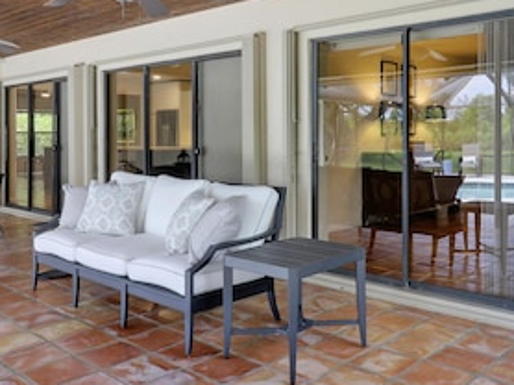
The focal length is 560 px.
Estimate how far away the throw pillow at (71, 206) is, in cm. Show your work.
Edges: (75, 185), (70, 228)
Physical size ≈ 36.3 cm
Size in pixels = √((75 - 70)² + (228 - 185)²) = 43 px
Distance from the camera = focal length · physical size / size in pixels = 560 · 36.3 / 43 = 472.7 cm
